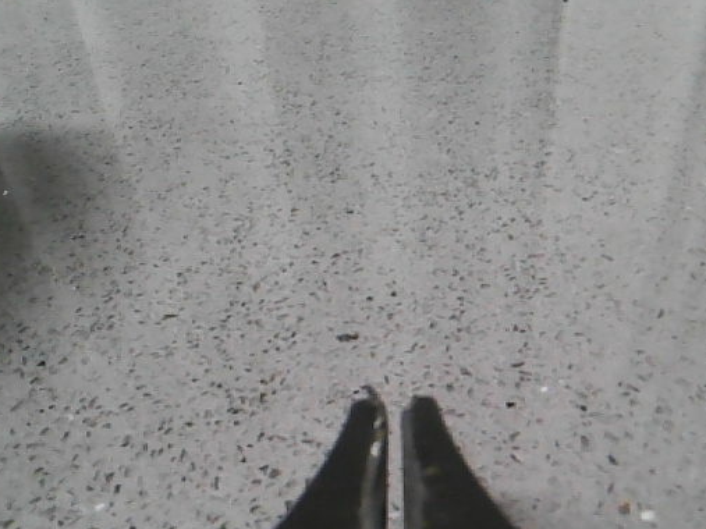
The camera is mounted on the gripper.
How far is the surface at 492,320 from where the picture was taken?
19.3 cm.
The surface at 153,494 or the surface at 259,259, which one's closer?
The surface at 153,494.
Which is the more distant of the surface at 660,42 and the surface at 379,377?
The surface at 660,42.
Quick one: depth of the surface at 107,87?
35.2 cm.
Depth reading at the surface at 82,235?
24.4 cm.
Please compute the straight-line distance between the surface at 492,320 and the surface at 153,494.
9.8 cm.
